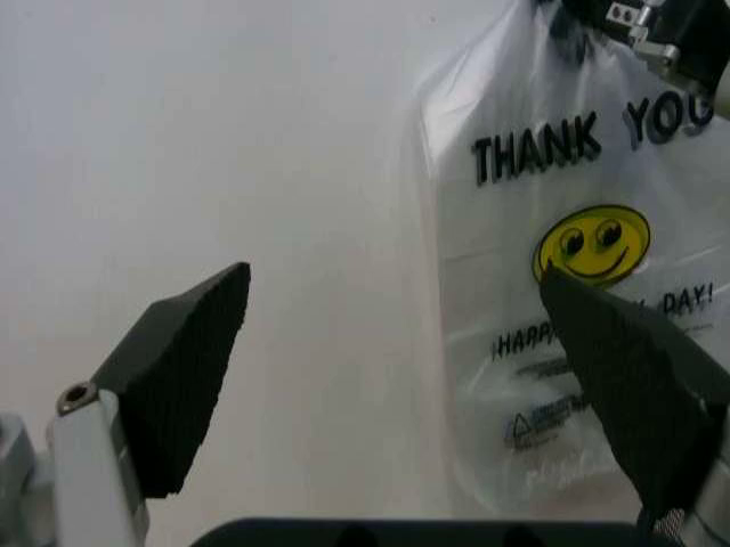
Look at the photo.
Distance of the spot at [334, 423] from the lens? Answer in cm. 38.9 cm
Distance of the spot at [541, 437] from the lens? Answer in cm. 37.3 cm
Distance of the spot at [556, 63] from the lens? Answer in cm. 34.5 cm
